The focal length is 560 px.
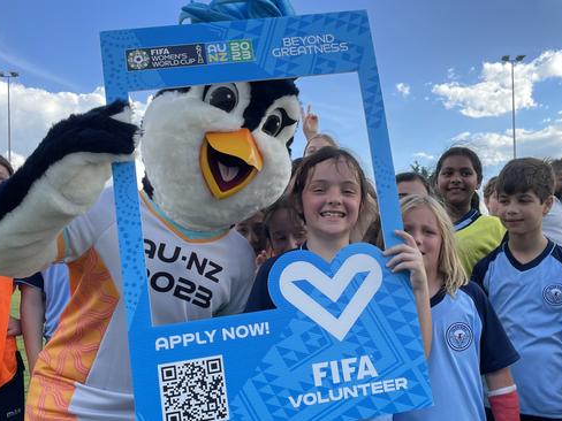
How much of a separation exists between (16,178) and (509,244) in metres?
1.93

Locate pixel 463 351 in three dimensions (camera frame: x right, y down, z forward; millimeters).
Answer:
(593, 458, 1786)

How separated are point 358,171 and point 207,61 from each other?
574 mm

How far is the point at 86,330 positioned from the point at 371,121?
3.47ft

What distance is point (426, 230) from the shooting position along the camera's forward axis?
1.91m

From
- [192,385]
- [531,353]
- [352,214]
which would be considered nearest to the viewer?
[192,385]

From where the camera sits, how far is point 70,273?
5.89 feet

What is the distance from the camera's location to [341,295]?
1.36 meters

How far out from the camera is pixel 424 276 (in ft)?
4.69

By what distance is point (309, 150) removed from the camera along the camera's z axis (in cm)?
234

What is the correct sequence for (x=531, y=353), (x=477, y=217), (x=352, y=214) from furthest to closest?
(x=477, y=217) → (x=531, y=353) → (x=352, y=214)

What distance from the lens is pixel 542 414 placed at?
2.12 meters

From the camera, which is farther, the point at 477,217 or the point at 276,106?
the point at 477,217

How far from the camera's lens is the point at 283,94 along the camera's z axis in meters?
1.78

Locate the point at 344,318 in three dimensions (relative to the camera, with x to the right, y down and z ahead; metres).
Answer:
(0.16, 0.26, 1.35)

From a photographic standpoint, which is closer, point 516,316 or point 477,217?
point 516,316

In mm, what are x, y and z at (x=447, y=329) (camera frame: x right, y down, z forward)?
(545, 390, 1801)

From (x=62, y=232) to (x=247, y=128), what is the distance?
61cm

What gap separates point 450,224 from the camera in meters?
2.00

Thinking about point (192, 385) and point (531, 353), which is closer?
point (192, 385)

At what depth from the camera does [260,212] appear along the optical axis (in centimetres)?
217

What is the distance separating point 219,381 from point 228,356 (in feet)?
0.20

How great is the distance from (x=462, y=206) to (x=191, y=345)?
2.02 metres
